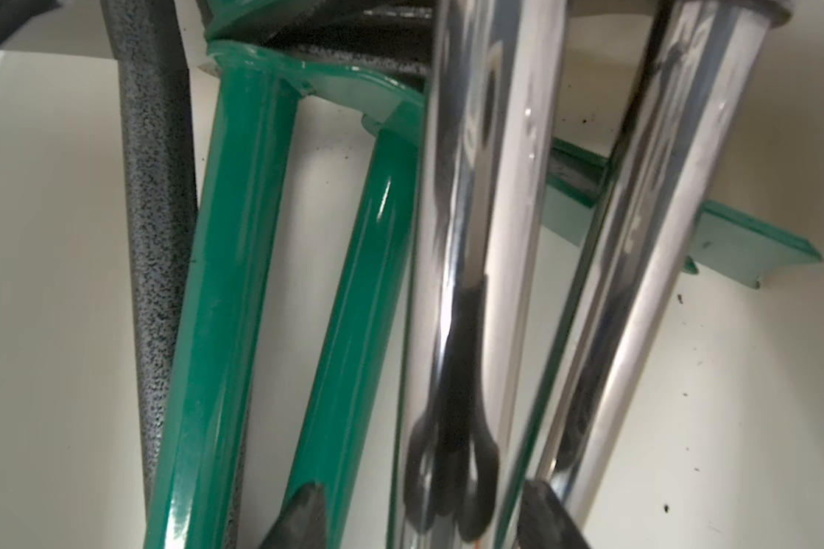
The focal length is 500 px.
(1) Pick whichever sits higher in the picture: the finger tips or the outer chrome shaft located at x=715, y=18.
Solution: The outer chrome shaft located at x=715, y=18
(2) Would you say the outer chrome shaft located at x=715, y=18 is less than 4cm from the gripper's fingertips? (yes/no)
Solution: No
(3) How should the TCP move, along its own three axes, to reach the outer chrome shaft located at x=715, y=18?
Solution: Right 5.9cm, up 7.8cm, forward 4.9cm
